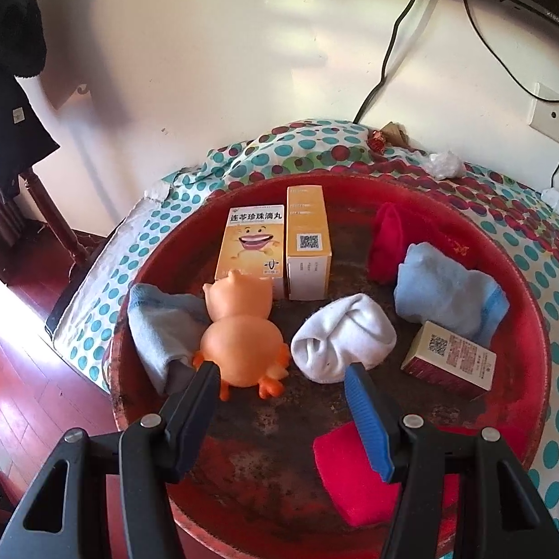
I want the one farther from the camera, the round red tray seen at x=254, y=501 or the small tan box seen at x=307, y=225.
small tan box
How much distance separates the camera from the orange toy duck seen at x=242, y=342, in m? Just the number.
0.155
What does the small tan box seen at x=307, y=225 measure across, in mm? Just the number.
29
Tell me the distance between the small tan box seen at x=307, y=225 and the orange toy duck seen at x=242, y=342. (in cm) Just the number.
9.6
